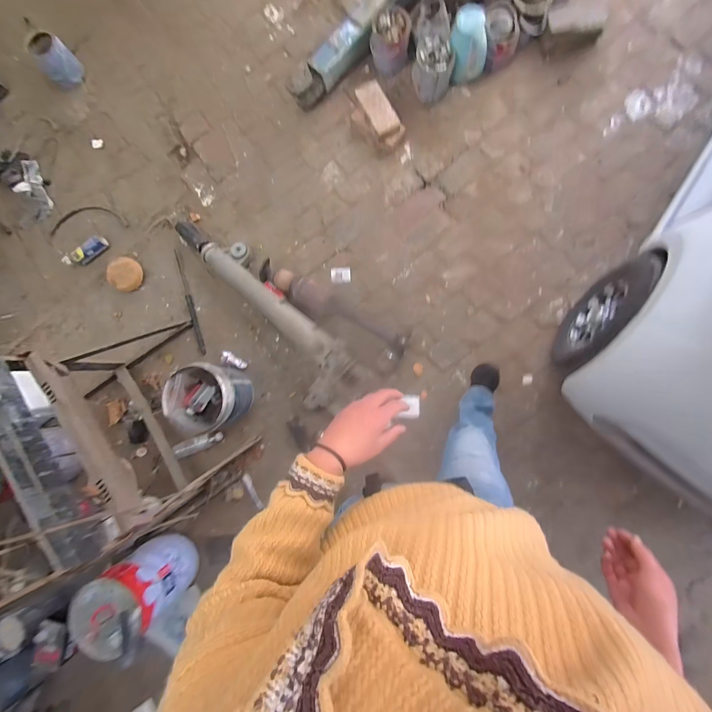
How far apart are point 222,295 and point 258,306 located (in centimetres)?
23.5

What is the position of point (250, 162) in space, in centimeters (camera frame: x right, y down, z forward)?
(-48.4, -89.4, 156.2)

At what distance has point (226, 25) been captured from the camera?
1.568 metres

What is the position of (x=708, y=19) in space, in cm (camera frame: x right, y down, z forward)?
(132.4, -126.4, 127.3)

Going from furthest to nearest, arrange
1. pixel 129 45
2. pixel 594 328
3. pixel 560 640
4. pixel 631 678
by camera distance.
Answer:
pixel 129 45 > pixel 594 328 > pixel 560 640 > pixel 631 678

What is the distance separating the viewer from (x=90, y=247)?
1.549 meters

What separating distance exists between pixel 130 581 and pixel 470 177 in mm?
1994

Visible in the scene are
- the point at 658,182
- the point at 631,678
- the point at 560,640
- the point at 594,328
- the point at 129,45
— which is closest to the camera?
the point at 631,678

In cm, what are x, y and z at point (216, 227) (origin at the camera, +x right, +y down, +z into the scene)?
(-64.4, -59.4, 156.6)

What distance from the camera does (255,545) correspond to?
39.2 centimetres

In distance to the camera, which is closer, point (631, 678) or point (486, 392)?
point (631, 678)

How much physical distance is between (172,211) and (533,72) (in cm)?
168.3

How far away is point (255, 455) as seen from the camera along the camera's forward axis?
143.5 cm

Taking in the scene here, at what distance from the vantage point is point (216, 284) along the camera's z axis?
149.4cm

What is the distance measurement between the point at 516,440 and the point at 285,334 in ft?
3.472

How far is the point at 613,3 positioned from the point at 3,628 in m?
3.215

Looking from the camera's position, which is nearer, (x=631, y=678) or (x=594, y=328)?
(x=631, y=678)

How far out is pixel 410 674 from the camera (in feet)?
0.621

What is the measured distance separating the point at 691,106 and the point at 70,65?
8.851 ft

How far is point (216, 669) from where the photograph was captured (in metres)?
0.231

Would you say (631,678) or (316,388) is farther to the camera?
(316,388)

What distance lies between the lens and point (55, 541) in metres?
0.764

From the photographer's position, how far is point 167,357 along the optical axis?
1511 mm
